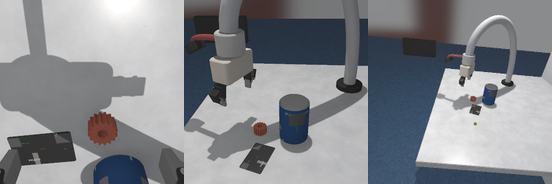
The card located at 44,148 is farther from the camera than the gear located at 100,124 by 1.7 inches.
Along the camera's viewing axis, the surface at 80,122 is 10.3 inches out.
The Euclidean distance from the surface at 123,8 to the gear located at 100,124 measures 5.0 inches.
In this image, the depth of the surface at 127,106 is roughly 9.8 inches.
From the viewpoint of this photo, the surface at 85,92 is 9.4 inches away.
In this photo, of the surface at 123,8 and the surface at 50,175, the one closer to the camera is the surface at 123,8.
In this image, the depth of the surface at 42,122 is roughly 10.2 inches.
